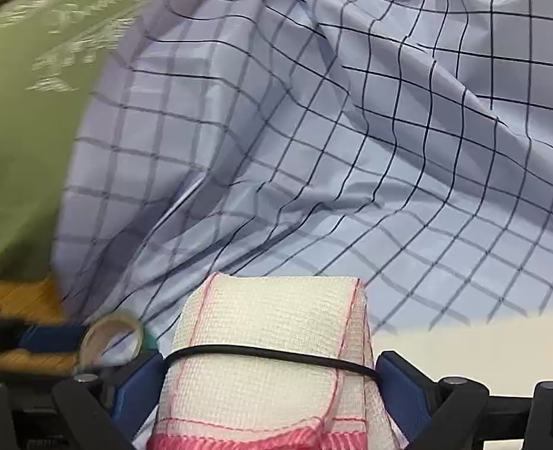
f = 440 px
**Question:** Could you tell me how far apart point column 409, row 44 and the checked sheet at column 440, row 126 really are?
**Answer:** 0.082m

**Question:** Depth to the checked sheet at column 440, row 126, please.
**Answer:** 0.393m

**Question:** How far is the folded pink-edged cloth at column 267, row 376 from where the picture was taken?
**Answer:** 0.111m

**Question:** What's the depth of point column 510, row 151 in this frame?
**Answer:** 0.350m

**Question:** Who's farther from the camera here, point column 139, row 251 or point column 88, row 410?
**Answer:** Point column 139, row 251

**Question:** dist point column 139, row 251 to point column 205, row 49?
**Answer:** 0.188m

